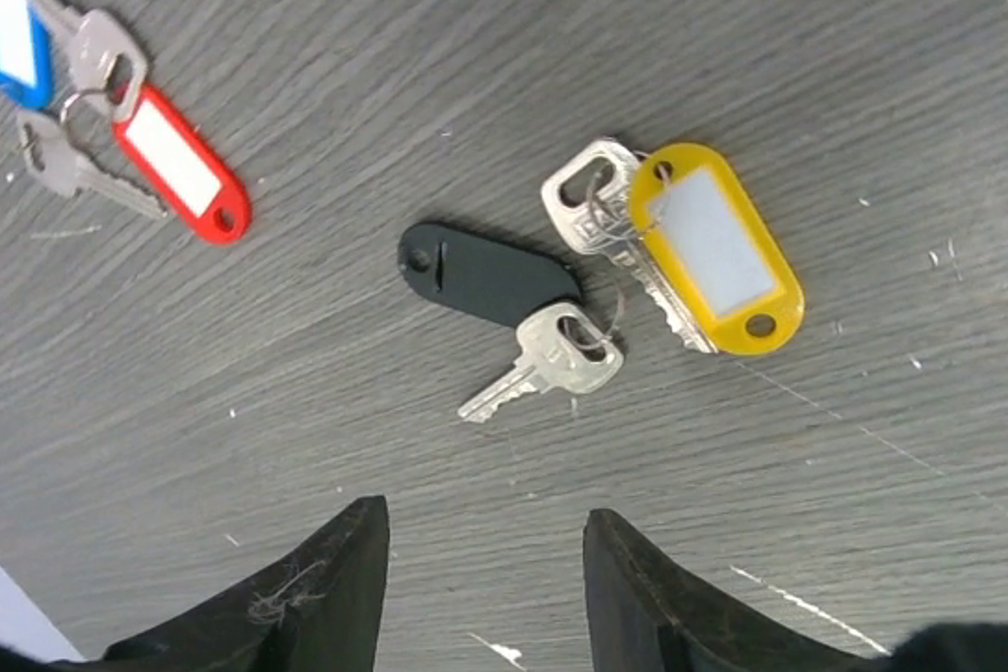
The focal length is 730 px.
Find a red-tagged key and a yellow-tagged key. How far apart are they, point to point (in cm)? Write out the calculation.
Red-tagged key: pixel (156, 140), depth ~ 19.4 cm
Yellow-tagged key: pixel (702, 229), depth ~ 14.6 cm
Gap in the image plane ~ 13.8 cm
Depth gap = 19.4 - 14.6 = 4.8 cm
Straight-line distance = sqrt(gap in the image plane**2 + depth gap**2) = sqrt(13.8**2 + 4.8**2) = 14.6 cm
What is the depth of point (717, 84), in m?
0.14
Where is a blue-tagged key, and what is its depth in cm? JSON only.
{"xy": [17, 49], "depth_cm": 19.7}
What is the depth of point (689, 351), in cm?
16.7
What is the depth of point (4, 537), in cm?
39.4
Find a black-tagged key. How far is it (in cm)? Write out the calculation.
Position in the image: (496, 281)
Edge pixels: (398, 252), (557, 300)
Span in pixels = sqrt((557 - 398)**2 + (300 - 252)**2) = 166 px
Physical span ~ 4.2 cm
Depth = focal length * physical span / span in pixels = 730 * 4.2 / 166 = 18.5 cm
